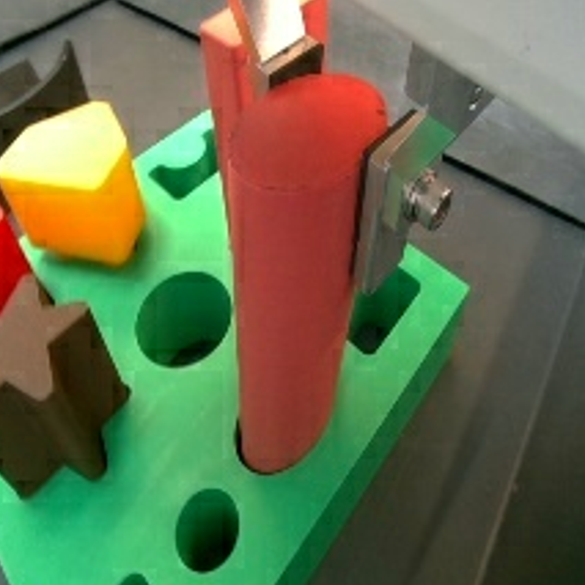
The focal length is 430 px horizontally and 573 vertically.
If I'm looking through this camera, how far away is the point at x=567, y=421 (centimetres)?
21.7
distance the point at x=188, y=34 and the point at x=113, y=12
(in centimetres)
12.4
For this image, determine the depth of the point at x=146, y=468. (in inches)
7.6
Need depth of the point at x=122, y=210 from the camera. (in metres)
0.225
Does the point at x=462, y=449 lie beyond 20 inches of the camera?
Nope.
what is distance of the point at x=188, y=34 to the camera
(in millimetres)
542
